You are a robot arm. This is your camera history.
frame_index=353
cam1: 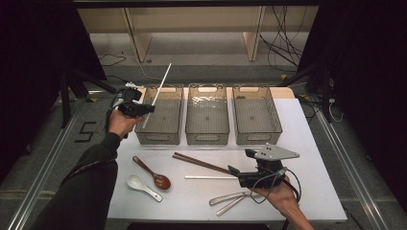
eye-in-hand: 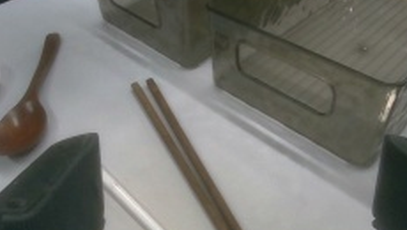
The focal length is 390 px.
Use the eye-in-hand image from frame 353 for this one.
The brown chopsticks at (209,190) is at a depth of 10.3 inches.
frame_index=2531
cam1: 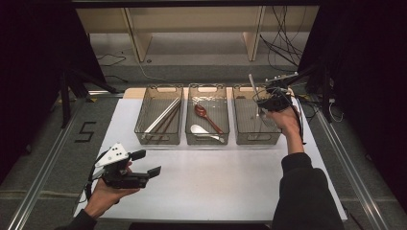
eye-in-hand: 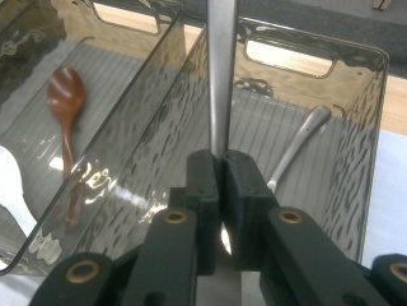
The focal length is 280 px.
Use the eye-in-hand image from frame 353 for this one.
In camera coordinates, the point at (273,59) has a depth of 11.0 inches.
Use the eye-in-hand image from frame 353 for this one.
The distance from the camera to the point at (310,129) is 11.0 inches.
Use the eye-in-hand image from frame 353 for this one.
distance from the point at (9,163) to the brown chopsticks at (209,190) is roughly 6.2 inches
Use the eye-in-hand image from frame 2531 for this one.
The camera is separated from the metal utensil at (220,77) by 3.2 inches.
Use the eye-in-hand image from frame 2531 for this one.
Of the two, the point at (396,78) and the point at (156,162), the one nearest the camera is the point at (156,162).
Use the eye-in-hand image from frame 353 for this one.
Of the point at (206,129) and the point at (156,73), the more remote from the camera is the point at (156,73).
